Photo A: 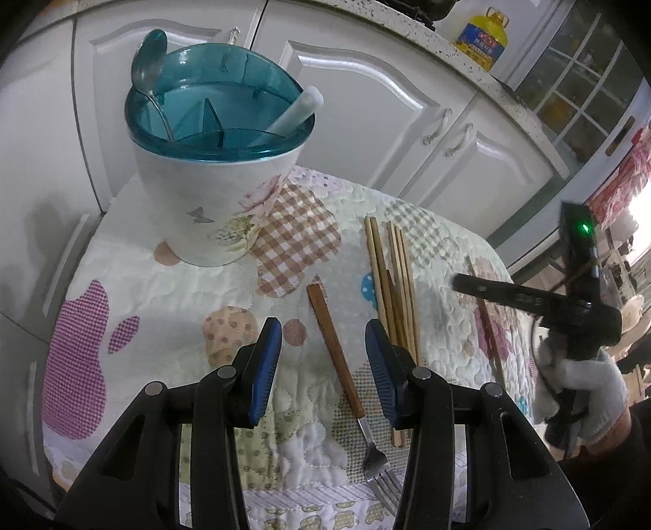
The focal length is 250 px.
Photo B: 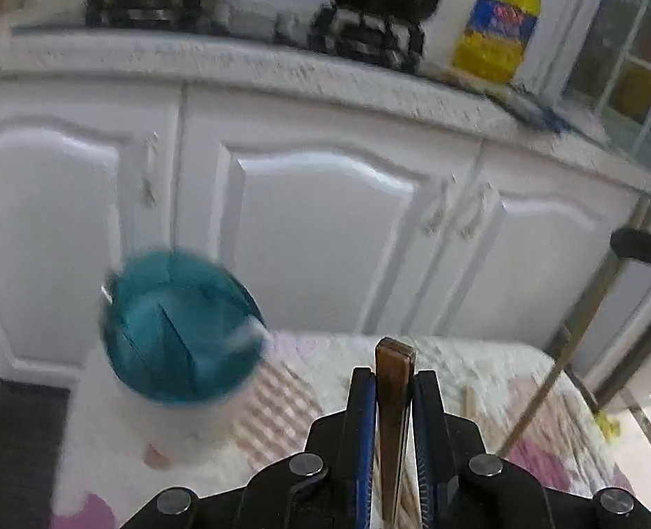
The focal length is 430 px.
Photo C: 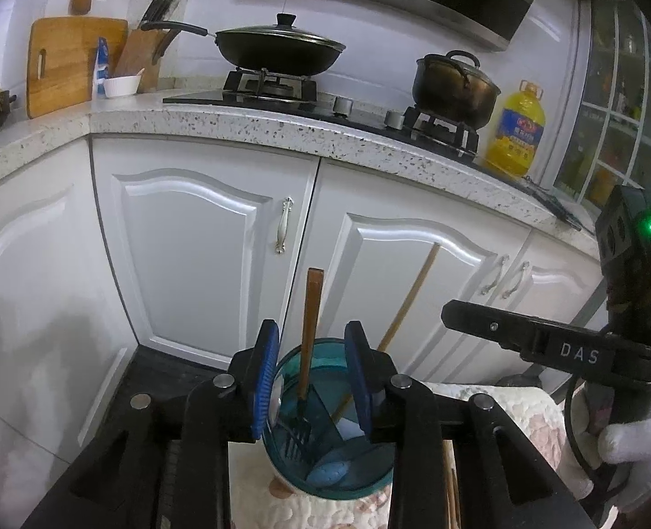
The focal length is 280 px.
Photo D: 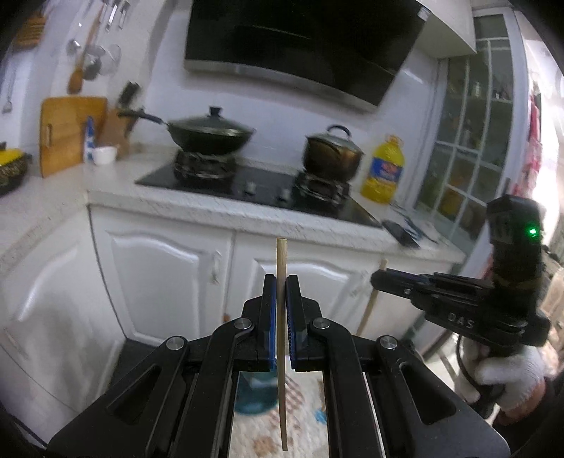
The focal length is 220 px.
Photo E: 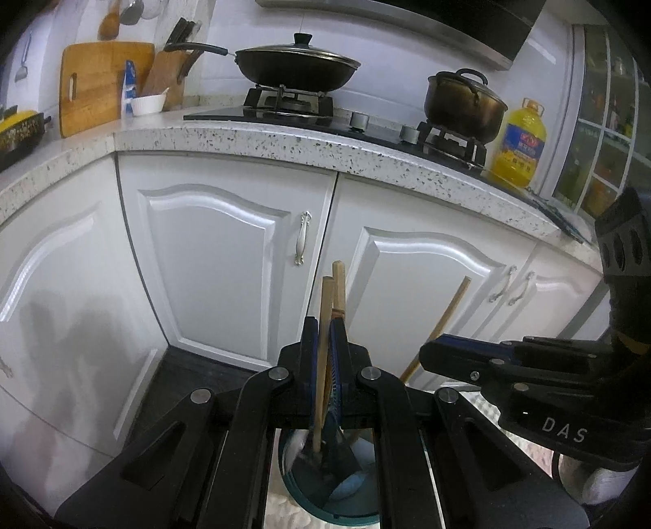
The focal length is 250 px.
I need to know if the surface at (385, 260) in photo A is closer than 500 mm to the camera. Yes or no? yes
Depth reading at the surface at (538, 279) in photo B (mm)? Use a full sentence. As far as I can tell, the surface at (538, 279) in photo B is 843 mm from the camera.
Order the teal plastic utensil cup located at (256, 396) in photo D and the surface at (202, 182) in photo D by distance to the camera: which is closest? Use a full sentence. The nearer to the camera, of the teal plastic utensil cup located at (256, 396) in photo D and the surface at (202, 182) in photo D, is the teal plastic utensil cup located at (256, 396) in photo D.
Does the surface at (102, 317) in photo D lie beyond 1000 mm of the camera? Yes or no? no
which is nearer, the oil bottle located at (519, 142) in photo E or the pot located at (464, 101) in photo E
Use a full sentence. Of the two, the oil bottle located at (519, 142) in photo E and the pot located at (464, 101) in photo E, the one nearest the camera is the pot.
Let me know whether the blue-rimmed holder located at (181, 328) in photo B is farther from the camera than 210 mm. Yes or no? yes
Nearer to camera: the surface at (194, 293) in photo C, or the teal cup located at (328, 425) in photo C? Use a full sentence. Checking the surface at (194, 293) in photo C against the teal cup located at (328, 425) in photo C, the one with less depth is the teal cup located at (328, 425) in photo C.
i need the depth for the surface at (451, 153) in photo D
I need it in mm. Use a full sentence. From the lens, the surface at (451, 153) in photo D is about 805 mm away.
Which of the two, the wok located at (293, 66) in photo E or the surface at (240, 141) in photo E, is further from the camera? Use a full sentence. In terms of distance to the camera, between the wok located at (293, 66) in photo E and the surface at (240, 141) in photo E the larger belongs to the wok located at (293, 66) in photo E.
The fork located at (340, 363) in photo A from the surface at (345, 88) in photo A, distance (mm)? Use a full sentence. The surface at (345, 88) in photo A lies at a distance from the fork located at (340, 363) in photo A of about 463 mm.
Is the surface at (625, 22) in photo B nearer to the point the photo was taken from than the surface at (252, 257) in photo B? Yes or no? no
